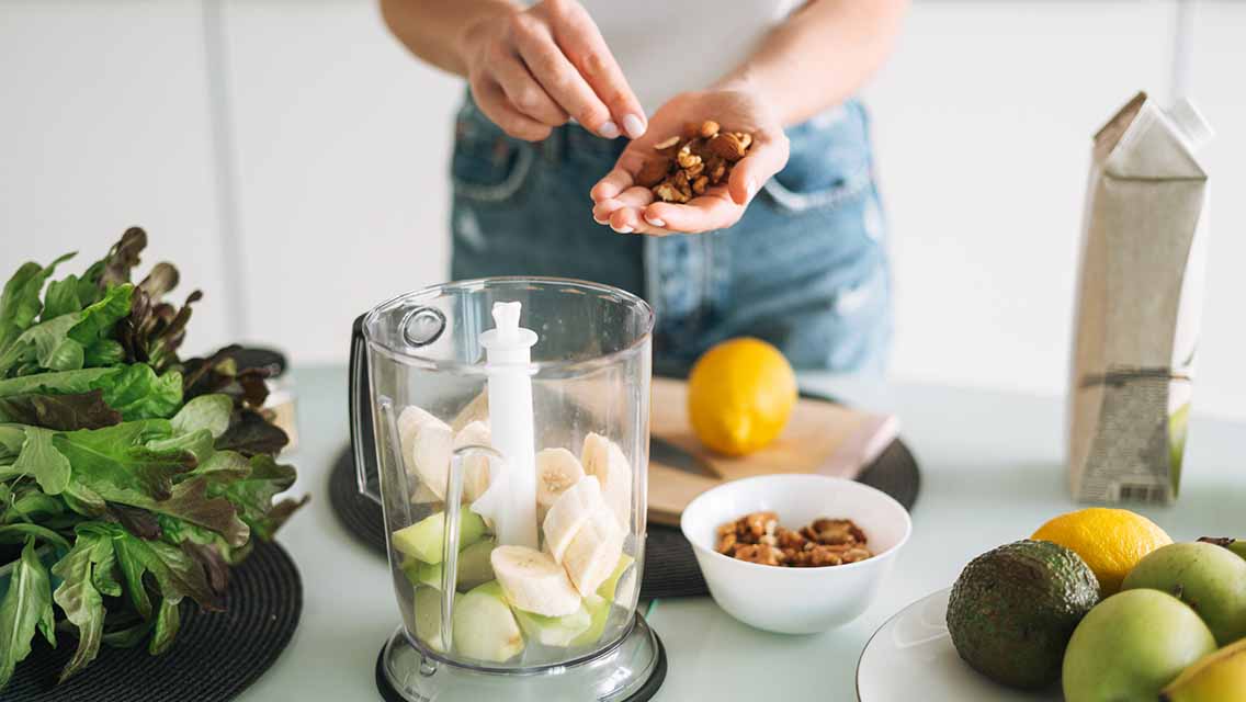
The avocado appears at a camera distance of ninety-one centimetres.
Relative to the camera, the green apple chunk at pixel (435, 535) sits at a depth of ninety-five centimetres.
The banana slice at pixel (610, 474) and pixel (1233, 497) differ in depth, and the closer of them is the banana slice at pixel (610, 474).
